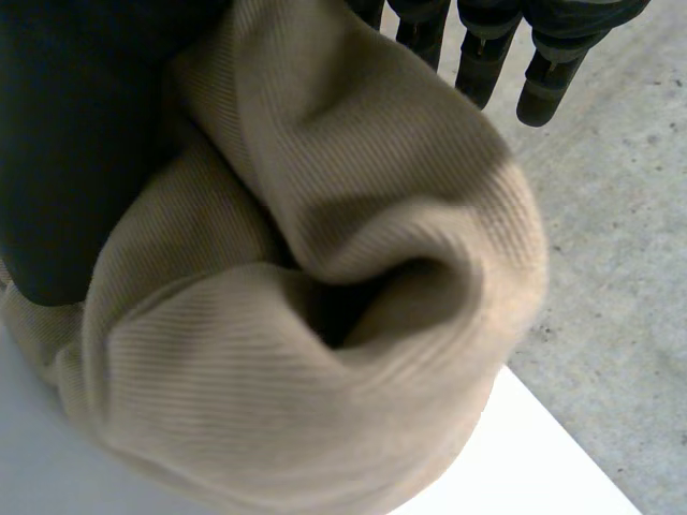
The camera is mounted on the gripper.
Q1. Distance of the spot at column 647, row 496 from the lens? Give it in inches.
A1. 21.2 in from the camera.

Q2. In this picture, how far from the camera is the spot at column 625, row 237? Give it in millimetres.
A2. Somewhere near 569 mm.

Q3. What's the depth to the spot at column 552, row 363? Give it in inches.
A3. About 23.4 in.

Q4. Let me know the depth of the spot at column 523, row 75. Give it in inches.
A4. The depth is 25.1 in.

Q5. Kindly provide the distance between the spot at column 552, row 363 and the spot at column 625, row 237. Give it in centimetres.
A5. Straight line: 19.9 cm.

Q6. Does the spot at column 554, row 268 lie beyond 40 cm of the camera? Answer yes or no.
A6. Yes.

